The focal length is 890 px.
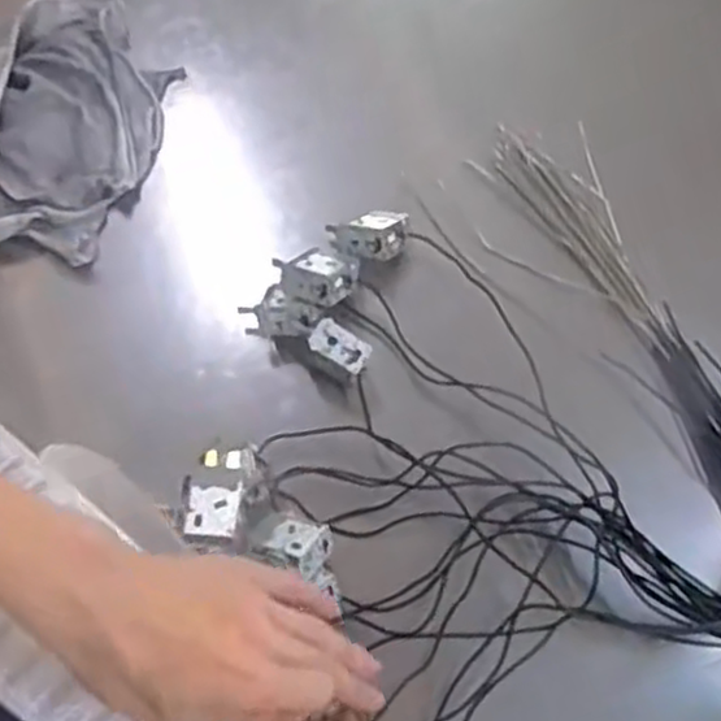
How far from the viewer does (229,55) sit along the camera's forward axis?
69.6cm

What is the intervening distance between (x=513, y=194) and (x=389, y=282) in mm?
118

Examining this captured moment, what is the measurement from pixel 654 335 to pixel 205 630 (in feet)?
1.255

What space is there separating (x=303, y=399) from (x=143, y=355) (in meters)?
0.118

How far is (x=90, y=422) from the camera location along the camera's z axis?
2.001 feet

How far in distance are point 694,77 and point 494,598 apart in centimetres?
53.3

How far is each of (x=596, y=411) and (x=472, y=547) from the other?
15.4 centimetres

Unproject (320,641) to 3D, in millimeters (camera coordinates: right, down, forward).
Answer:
(-21, 151, 481)

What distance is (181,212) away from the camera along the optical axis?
0.673m

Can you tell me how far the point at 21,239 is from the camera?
66.4 cm

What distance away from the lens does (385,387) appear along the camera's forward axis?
638 mm

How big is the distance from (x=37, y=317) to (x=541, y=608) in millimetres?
403

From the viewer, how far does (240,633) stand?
0.440 metres

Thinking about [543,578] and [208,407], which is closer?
[543,578]

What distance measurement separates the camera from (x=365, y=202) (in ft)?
2.192

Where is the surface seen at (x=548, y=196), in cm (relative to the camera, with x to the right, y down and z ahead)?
(14.3, -12.4, 66.6)

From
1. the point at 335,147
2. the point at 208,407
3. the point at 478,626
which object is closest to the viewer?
the point at 478,626

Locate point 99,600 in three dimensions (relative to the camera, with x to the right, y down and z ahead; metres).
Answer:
(-0.121, 0.111, 0.419)

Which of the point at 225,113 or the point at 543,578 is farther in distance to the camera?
the point at 225,113

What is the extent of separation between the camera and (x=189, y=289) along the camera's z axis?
65.5 cm

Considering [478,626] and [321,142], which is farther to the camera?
[321,142]

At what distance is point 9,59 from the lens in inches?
26.00

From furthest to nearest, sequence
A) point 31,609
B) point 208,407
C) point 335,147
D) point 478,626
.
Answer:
1. point 335,147
2. point 208,407
3. point 478,626
4. point 31,609
